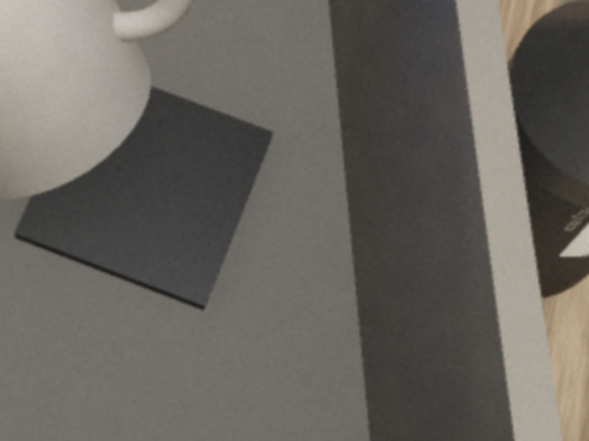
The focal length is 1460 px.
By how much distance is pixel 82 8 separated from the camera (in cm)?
45.7

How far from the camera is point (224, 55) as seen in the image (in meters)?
0.551

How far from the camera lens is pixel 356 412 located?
51.1cm

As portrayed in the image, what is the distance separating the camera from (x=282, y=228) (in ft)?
1.740

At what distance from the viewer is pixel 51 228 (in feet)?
1.683

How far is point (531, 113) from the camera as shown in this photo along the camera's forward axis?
0.438 m

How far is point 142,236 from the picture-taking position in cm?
51.6

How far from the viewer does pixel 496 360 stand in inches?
13.92
